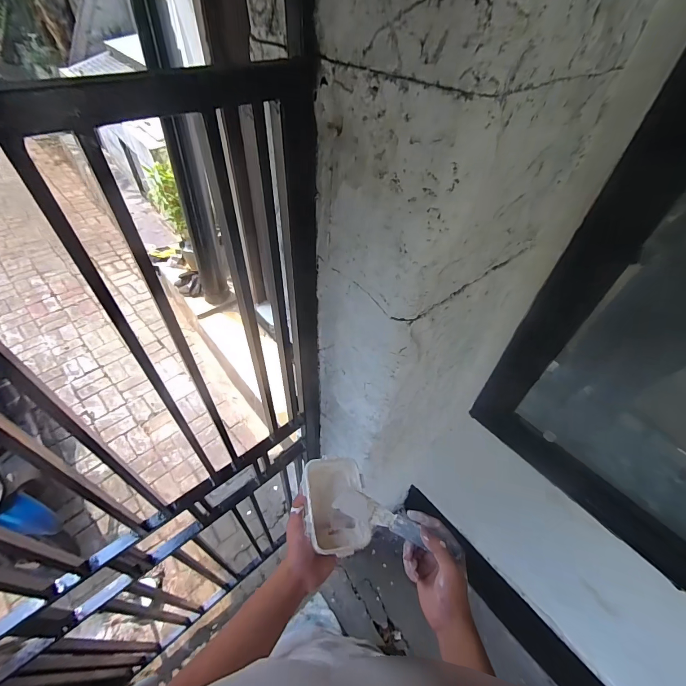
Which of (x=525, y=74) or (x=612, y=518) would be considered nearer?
(x=525, y=74)

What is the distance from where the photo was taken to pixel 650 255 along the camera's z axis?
1.451 metres

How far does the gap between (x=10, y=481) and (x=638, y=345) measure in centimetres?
280.7

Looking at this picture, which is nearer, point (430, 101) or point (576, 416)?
point (430, 101)

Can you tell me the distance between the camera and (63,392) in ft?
7.546

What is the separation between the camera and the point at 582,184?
0.631m

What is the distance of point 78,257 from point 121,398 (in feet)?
7.654

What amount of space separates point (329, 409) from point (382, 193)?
2.373 ft

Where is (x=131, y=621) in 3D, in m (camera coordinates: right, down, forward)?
(-0.953, 1.256, 1.532)

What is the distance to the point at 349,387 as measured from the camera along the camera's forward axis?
0.826 meters

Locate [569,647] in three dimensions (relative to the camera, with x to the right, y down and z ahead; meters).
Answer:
(0.840, 1.125, 1.257)

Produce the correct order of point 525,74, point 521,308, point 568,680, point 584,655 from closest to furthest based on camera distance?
point 525,74
point 521,308
point 584,655
point 568,680

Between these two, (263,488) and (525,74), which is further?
(263,488)

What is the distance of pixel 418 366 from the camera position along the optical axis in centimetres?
70.5

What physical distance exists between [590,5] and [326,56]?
299 mm

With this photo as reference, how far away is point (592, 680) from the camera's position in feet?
4.009

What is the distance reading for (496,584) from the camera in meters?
1.542

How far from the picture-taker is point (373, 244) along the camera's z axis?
1.744 ft

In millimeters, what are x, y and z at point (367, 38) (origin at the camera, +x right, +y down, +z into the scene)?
(28, -343, 383)

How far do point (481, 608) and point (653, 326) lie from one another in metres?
1.540

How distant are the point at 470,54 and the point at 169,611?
206.4cm

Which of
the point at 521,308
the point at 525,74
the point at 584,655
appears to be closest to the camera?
the point at 525,74

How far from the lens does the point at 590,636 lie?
1.175 meters
